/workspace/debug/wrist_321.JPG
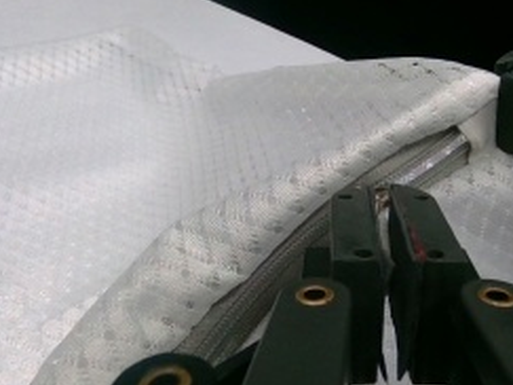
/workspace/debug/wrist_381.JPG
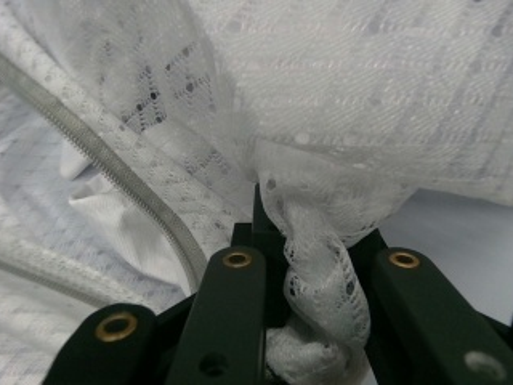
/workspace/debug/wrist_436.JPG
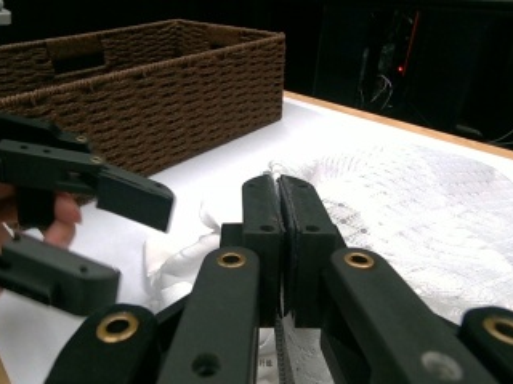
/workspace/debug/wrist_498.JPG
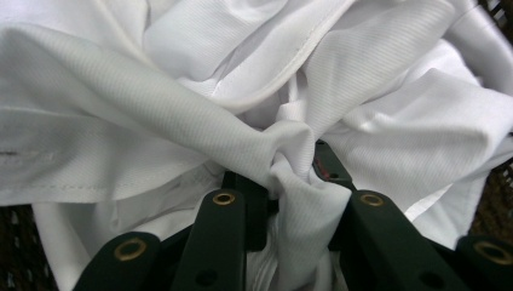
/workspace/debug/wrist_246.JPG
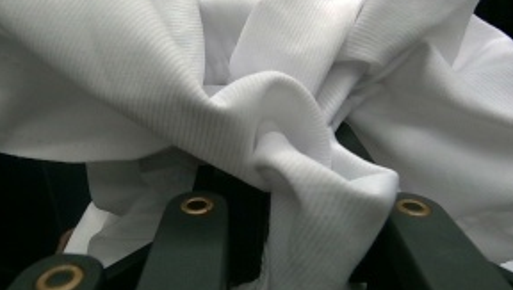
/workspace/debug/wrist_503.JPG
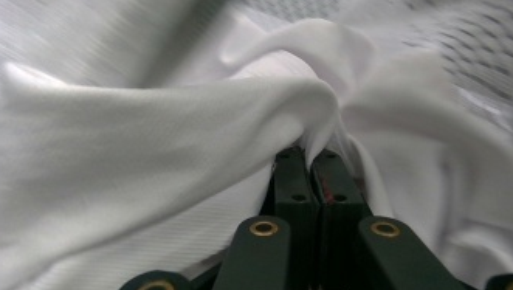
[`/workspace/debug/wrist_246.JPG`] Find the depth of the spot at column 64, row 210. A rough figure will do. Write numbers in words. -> one hundred twenty-one centimetres
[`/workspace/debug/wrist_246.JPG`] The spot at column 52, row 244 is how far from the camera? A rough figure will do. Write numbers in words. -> one hundred twenty centimetres
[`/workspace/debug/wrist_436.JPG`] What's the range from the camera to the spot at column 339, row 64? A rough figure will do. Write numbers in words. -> one hundred forty-nine centimetres
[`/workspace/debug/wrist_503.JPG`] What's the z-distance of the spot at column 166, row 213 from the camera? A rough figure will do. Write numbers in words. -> ten centimetres
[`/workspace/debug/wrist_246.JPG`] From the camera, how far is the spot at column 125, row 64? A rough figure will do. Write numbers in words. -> seven centimetres
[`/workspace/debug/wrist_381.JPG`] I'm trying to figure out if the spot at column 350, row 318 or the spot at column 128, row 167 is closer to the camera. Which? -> the spot at column 350, row 318
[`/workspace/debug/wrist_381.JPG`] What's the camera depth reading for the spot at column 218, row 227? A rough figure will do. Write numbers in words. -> twelve centimetres
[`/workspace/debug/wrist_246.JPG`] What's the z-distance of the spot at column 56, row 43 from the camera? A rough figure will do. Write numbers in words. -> seven centimetres
